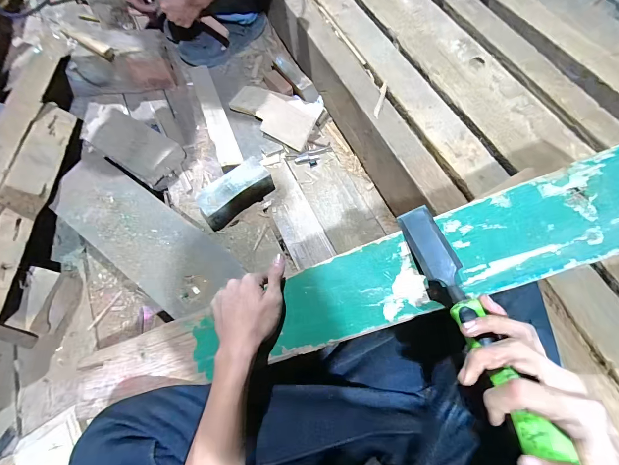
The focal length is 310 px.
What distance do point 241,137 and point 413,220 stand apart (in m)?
0.52

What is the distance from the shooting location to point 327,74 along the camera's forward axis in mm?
721

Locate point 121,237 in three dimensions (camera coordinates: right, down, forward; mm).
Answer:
(-359, 9, 597)

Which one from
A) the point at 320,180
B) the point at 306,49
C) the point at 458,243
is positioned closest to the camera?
the point at 458,243

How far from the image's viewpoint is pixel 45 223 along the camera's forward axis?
673mm

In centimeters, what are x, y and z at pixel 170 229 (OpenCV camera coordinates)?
(-26.5, -0.6, 59.5)

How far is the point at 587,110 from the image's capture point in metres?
0.58

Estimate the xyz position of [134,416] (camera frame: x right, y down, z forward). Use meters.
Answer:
(-0.208, 0.220, 0.373)

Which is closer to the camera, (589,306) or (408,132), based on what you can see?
(589,306)

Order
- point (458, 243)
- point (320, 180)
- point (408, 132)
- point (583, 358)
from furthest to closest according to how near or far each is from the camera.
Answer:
point (320, 180) > point (408, 132) > point (583, 358) > point (458, 243)

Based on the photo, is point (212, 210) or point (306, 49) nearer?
point (212, 210)

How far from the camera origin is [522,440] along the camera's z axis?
21.7 centimetres

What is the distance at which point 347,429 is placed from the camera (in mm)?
395

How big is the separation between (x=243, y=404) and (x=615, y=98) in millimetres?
826

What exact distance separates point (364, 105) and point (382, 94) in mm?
48

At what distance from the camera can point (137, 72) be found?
2.701 feet

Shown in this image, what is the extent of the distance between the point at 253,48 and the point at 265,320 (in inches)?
33.84

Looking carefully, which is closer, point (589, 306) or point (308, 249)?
point (589, 306)

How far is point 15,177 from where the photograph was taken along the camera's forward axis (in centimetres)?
58.3

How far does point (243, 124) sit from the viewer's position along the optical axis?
2.532 ft

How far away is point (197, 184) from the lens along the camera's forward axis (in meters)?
0.73

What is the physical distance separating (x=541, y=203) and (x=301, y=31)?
2.243ft

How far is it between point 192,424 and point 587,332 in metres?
0.53
